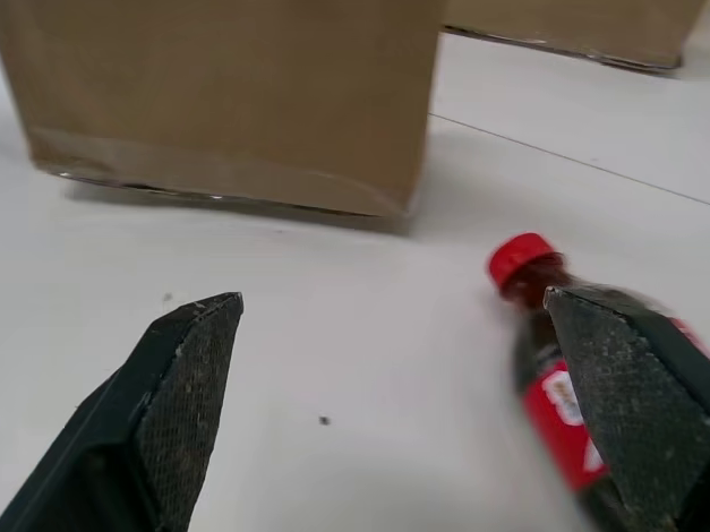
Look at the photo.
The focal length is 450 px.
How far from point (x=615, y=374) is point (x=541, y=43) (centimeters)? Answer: It comes to 42.8 cm.
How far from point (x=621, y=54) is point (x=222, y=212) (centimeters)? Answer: It comes to 37.9 cm.
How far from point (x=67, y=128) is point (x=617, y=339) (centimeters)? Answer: It comes to 25.1 cm.
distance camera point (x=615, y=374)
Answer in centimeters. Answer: 7.6 cm, roughly.
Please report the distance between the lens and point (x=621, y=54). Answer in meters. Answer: I'd say 0.396 m.
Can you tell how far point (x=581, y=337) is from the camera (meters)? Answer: Depth: 0.088 m.
